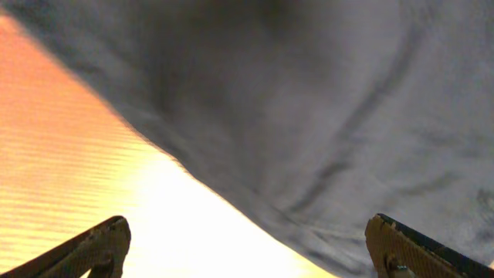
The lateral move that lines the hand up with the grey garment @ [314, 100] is 56 mm right.
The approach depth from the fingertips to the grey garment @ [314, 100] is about 134 mm.
